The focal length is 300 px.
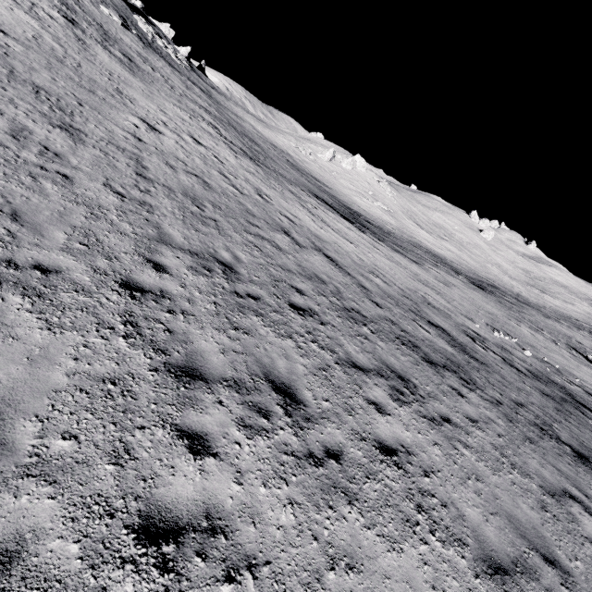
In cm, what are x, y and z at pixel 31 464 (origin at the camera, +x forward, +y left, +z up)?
(304, 271, -173)

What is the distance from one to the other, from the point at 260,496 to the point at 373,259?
51.9 ft

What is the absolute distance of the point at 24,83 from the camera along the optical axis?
1088 centimetres

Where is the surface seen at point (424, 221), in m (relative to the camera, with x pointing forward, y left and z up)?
(59.69, -25.83, 15.02)

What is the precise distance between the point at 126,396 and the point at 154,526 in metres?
1.64

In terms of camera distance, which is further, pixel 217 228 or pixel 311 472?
pixel 217 228

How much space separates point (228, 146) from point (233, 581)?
2337 centimetres

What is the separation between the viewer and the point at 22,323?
416 centimetres

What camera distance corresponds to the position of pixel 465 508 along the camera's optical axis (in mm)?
5484

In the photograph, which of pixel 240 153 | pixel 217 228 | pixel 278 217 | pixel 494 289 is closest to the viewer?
pixel 217 228

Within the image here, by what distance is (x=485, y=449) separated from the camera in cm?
738

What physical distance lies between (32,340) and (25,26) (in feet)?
72.7

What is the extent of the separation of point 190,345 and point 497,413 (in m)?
9.59

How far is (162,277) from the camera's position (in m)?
6.46

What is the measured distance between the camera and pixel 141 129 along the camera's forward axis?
1395 cm

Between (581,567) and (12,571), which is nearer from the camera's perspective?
(12,571)

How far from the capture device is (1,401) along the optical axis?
10.9ft

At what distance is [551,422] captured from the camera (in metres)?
11.1

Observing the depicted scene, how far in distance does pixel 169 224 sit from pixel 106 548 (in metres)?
7.39

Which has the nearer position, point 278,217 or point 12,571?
point 12,571

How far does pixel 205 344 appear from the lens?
5.55 metres

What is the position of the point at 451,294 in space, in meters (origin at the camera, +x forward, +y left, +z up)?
(22.22, -11.70, 0.10)

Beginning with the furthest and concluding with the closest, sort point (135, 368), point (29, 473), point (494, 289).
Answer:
point (494, 289), point (135, 368), point (29, 473)
